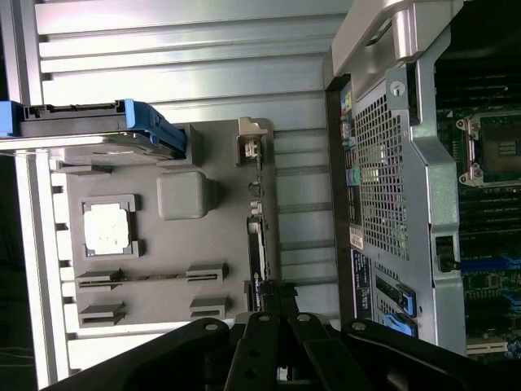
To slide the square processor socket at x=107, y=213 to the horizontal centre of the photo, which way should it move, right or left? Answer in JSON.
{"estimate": "right"}
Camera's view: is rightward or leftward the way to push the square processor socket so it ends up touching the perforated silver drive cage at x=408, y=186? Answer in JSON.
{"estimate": "rightward"}
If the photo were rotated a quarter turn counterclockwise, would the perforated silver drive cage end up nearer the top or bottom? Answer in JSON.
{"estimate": "top"}
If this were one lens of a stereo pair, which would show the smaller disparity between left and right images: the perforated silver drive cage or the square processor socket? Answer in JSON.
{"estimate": "the square processor socket"}
